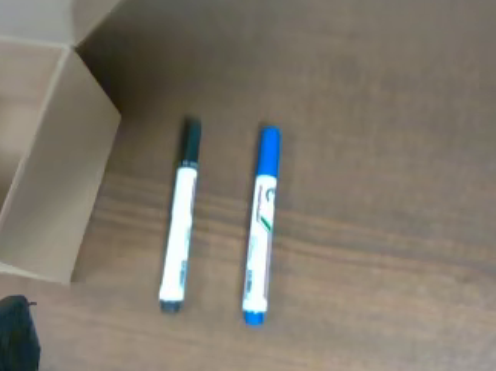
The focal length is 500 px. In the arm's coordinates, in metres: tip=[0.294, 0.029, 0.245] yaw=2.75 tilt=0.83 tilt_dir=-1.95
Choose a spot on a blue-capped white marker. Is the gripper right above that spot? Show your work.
Blue-capped white marker: at (267, 172)
Where the gripper would land: (286, 342)
Gap right in the picture: about -0.013 m
Gap up in the picture: about 0.115 m
Picture right, in the arm's axes = (cos(yaw), sin(yaw)) = (cos(2.75), sin(2.75)) = (-0.924, 0.382)
Picture up, in the arm's axes = (-sin(yaw), cos(yaw)) = (-0.382, -0.924)
Move = gap right * picture right + gap up * picture up = -0.013 * (-0.924, 0.382) + 0.115 * (-0.382, -0.924) = (-0.032, -0.111) m
New position = tip + move = (0.294, 0.029) + (-0.032, -0.111) = (0.262, -0.082) m
Length of the move = sqrt((-0.032)^2 + (-0.111)^2) = 0.116 m
Lined up (within 0.02 m)? 0.116 >= 0.02, so no
